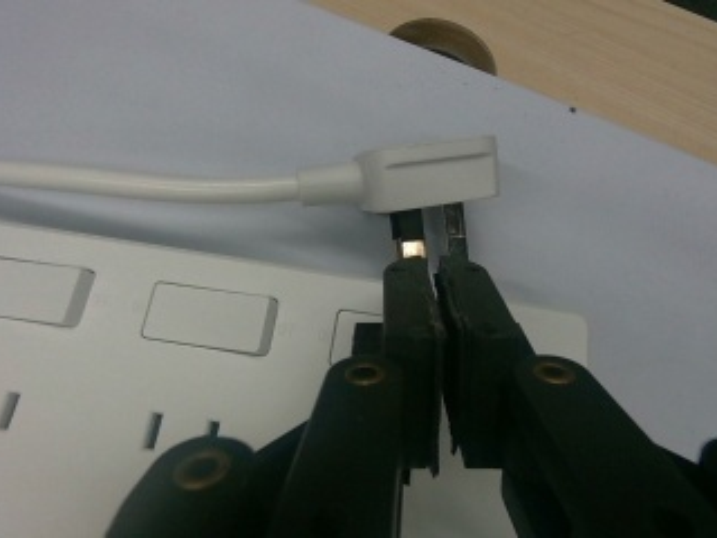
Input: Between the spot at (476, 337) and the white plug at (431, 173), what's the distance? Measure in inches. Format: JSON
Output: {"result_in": 2.3}
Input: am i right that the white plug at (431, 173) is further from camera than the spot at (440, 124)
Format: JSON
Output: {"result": false}
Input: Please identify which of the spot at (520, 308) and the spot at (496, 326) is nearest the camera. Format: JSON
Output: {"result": "spot at (496, 326)"}
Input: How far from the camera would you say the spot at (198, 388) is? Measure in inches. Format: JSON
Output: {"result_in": 4.4}
